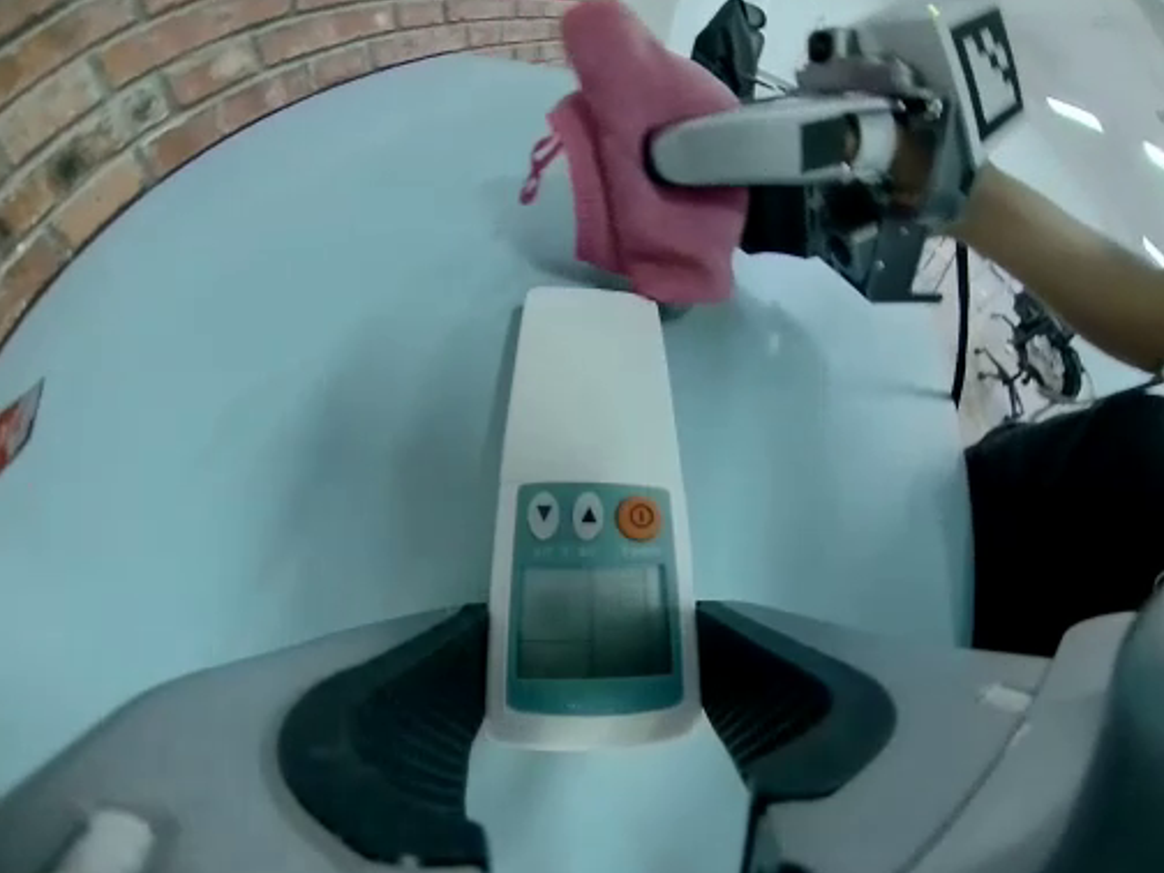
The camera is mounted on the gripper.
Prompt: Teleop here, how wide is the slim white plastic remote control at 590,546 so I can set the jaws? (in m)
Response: About 0.054 metres.

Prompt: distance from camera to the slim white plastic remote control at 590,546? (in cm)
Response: 9.1 centimetres from the camera.

